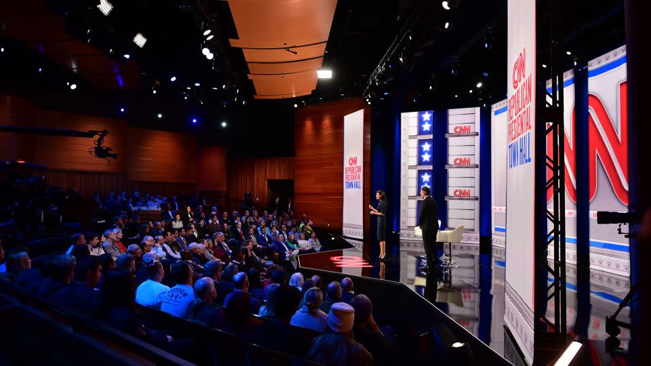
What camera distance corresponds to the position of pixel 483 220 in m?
10.7

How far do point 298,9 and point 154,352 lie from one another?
22.7 ft

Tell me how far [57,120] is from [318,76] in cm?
877

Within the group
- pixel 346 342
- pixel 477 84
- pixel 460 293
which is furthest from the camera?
pixel 477 84

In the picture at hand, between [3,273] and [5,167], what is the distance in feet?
24.7

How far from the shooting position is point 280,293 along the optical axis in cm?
268

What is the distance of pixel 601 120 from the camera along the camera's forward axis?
22.9ft

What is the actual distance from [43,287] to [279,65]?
8.59 m

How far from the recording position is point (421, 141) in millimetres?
11625

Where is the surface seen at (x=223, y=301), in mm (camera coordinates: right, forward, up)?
(-1003, 4047, -1163)

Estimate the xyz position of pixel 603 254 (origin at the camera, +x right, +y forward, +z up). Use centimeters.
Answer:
(465, 689, -120)

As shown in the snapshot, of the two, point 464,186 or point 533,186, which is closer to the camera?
point 533,186

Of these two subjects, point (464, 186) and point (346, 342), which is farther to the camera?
point (464, 186)

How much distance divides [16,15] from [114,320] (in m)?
8.38

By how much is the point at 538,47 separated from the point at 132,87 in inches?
506

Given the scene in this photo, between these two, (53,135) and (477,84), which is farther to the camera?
(53,135)

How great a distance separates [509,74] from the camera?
4.16 metres

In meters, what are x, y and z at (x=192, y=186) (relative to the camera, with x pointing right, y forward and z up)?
(-5.56, 17.28, -0.16)

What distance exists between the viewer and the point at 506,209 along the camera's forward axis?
410 cm

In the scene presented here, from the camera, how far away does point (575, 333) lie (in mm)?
3812

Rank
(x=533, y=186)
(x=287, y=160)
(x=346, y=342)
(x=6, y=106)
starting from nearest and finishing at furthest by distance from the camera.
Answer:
(x=346, y=342) < (x=533, y=186) < (x=6, y=106) < (x=287, y=160)

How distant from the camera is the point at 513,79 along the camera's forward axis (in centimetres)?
399

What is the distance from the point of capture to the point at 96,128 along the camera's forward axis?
1440 cm
